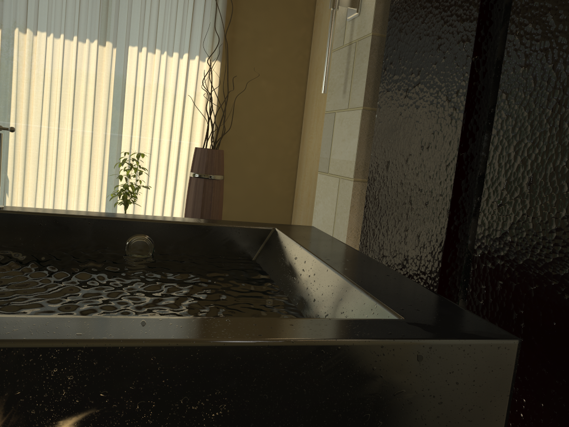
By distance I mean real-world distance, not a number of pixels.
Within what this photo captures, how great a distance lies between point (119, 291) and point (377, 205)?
1098mm

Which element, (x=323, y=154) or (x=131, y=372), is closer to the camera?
(x=131, y=372)

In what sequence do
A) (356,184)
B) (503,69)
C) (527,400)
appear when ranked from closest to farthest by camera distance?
1. (527,400)
2. (503,69)
3. (356,184)

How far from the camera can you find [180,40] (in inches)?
141

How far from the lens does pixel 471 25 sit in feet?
4.78

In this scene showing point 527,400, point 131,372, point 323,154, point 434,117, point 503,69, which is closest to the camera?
point 131,372

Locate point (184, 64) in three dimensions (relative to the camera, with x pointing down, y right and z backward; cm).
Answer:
(-104, -74, -363)

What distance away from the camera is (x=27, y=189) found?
3.45 m

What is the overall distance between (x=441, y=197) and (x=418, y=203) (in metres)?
0.13

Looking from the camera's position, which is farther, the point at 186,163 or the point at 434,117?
the point at 186,163

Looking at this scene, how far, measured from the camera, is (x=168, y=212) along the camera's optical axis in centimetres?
375

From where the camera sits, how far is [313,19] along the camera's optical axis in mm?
3873

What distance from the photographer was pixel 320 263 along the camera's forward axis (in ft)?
4.11

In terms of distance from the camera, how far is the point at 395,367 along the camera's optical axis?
76 centimetres

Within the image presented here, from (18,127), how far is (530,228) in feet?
10.9

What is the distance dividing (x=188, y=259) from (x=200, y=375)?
36.9 inches

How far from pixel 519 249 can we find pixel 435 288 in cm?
37

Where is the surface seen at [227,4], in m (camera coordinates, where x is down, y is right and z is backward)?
(-1.50, -0.43, -3.69)

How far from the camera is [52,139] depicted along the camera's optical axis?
136 inches

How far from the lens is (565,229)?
108 centimetres

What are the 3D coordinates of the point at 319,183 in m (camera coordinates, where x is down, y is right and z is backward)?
(-0.12, 0.18, -2.55)

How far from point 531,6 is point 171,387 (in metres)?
1.21

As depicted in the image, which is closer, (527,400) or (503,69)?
(527,400)
